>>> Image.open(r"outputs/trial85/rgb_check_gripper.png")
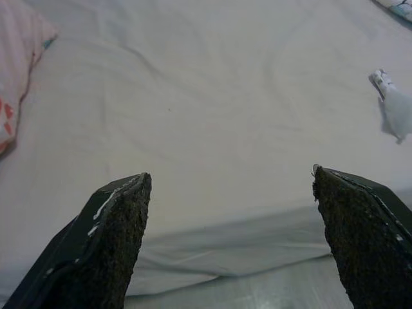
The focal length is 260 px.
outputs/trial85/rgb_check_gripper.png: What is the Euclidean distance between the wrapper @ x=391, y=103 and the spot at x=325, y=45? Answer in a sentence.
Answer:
In the real scene, the wrapper @ x=391, y=103 and the spot at x=325, y=45 are separated by 206 millimetres, point to point.
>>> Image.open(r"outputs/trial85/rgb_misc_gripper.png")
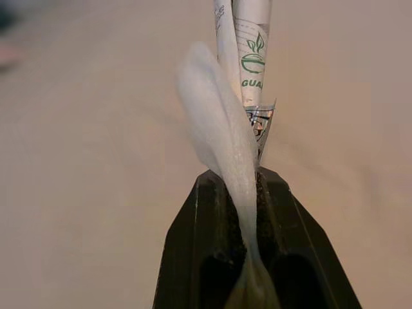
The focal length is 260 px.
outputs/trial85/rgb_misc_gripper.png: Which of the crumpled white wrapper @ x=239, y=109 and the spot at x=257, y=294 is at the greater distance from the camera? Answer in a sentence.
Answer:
Seen from the camera, of the crumpled white wrapper @ x=239, y=109 and the spot at x=257, y=294 the further one is the crumpled white wrapper @ x=239, y=109.
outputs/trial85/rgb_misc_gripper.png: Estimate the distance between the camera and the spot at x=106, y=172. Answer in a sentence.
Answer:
From where the picture was taken, the spot at x=106, y=172 is about 232 millimetres away.
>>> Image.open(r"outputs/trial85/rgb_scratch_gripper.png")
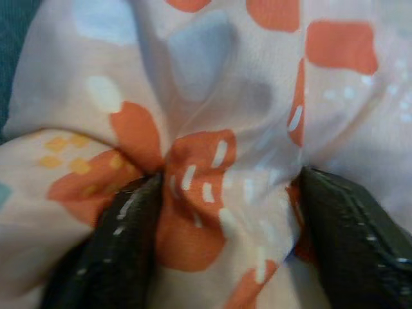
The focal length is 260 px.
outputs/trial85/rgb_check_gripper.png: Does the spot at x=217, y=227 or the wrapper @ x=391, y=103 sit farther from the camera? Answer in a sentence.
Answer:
For the spot at x=217, y=227 versus the wrapper @ x=391, y=103, the deeper object is the wrapper @ x=391, y=103.
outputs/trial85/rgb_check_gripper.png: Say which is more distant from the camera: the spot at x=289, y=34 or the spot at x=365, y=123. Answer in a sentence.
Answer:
From the camera's viewpoint, the farther of the spot at x=289, y=34 and the spot at x=365, y=123 is the spot at x=289, y=34.
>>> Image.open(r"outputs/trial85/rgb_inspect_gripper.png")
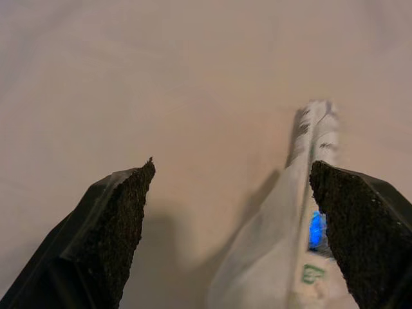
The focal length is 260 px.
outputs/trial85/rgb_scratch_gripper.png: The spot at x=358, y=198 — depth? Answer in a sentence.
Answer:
As far as I can tell, the spot at x=358, y=198 is 74 millimetres from the camera.
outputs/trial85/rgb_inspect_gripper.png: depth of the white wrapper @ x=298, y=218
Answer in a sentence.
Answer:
As far as I can tell, the white wrapper @ x=298, y=218 is 121 millimetres from the camera.
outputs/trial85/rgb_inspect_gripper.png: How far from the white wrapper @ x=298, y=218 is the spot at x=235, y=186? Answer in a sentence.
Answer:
A straight line from the spot at x=235, y=186 to the white wrapper @ x=298, y=218 would be 38 millimetres long.
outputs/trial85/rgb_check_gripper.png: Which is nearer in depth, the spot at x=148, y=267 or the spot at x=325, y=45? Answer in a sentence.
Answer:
For the spot at x=148, y=267 versus the spot at x=325, y=45, closer to the camera is the spot at x=148, y=267.
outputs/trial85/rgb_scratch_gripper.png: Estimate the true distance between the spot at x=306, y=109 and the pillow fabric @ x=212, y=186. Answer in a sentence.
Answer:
The pillow fabric @ x=212, y=186 lies at a distance from the spot at x=306, y=109 of about 43 millimetres.
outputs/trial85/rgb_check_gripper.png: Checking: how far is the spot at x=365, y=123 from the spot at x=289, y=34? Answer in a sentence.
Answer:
Taking depth into account, the spot at x=365, y=123 and the spot at x=289, y=34 are 285 millimetres apart.
